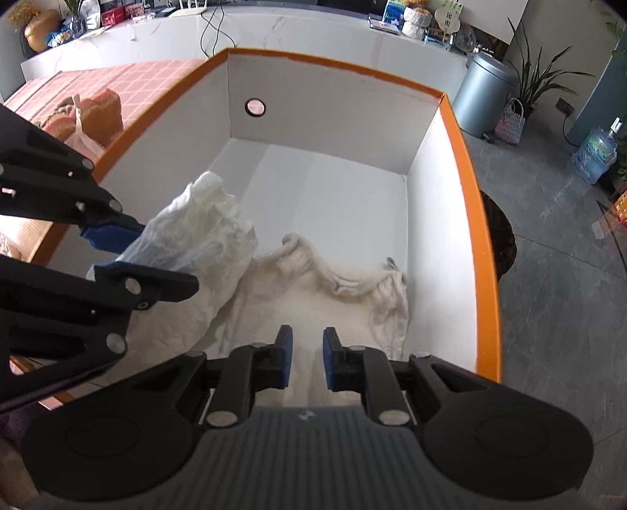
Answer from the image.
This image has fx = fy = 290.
what's the gap in depth from the spot at (89, 374) to the spot at (460, 199)
Answer in m.
Answer: 0.093 metres.
Determine whether the white crumpled bag at (204, 251) is positioned farther from the camera than the cream cloth at (314, 306).
Answer: No.
I'd like the distance from the camera to the spot at (384, 219). Answer in m.
Answer: 0.276 metres.
Does the spot at (510, 127) fall at a range of less than 2.1 metres from the camera?
Answer: Yes.
Tell me the distance between the camera and the spot at (516, 212). Answer in m.
Answer: 0.961 metres.
